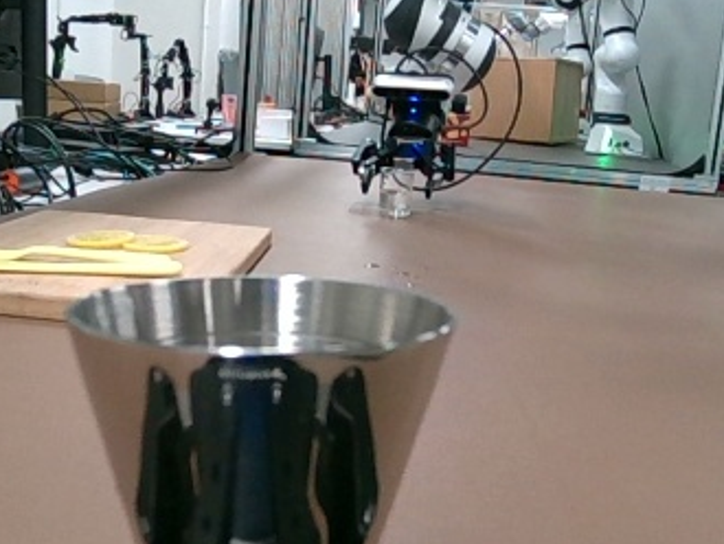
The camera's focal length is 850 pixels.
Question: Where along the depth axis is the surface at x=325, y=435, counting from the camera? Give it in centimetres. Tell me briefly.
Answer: 9.2 cm, roughly.

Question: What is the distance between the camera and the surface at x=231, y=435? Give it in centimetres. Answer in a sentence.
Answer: I'd estimate 9.0 cm.

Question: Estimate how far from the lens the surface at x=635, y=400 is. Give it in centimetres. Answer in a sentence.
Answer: I'd say 49.8 cm.

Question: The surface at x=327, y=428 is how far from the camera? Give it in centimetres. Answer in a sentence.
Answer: The camera is 9.2 cm from the surface at x=327, y=428.

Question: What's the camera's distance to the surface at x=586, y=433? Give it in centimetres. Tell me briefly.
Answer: Depth: 44.2 cm.

